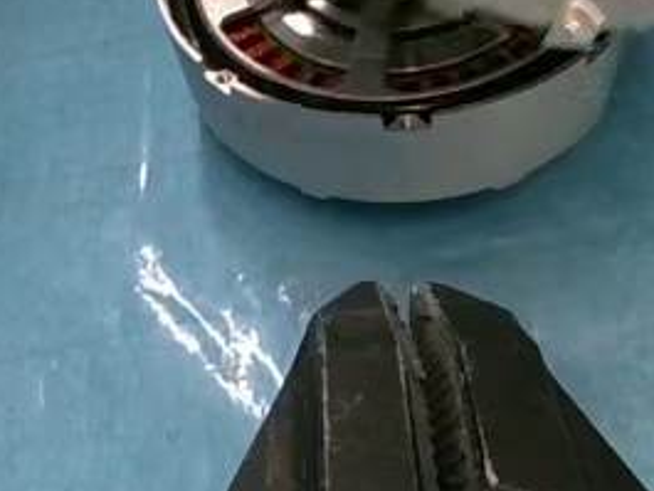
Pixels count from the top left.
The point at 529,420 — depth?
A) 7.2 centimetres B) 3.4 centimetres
A) 7.2 centimetres
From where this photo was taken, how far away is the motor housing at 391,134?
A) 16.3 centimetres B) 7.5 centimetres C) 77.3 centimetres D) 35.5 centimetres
A) 16.3 centimetres
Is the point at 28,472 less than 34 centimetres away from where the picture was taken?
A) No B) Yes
B) Yes
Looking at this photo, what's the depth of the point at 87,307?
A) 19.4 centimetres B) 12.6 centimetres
A) 19.4 centimetres
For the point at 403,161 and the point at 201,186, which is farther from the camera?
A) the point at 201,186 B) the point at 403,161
A) the point at 201,186
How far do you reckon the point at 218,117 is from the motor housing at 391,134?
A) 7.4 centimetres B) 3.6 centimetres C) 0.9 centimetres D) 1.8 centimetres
B) 3.6 centimetres
